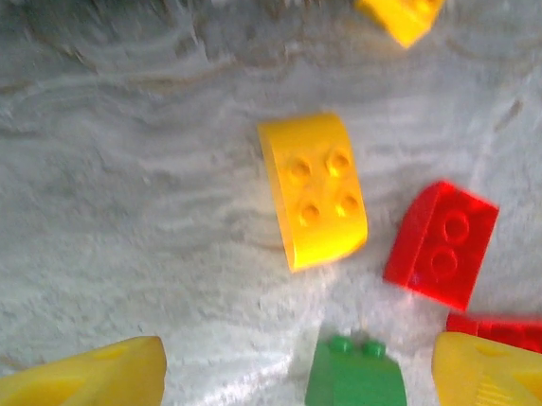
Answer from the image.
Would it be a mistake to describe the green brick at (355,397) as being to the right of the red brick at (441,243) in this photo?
Yes.
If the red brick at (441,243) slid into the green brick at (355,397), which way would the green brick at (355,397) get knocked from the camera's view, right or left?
Left.
